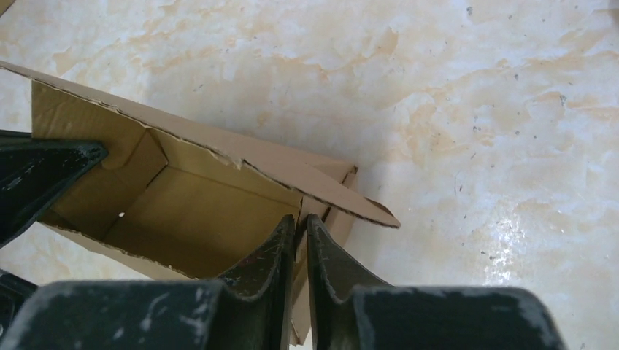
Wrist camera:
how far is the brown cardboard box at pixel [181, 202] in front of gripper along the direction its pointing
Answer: about 6.8 cm
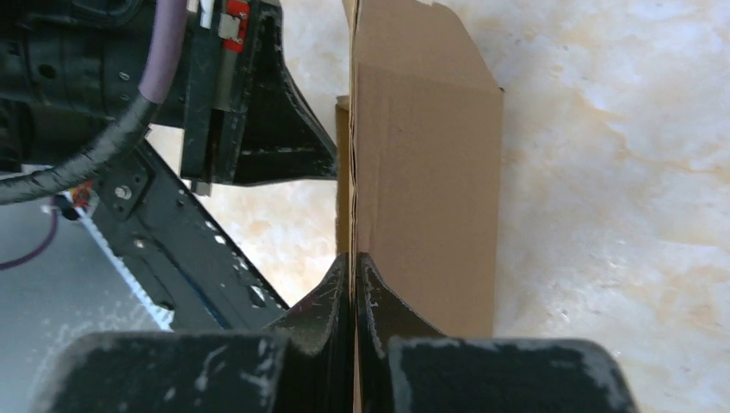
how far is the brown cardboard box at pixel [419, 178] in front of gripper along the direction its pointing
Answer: about 4.5 cm
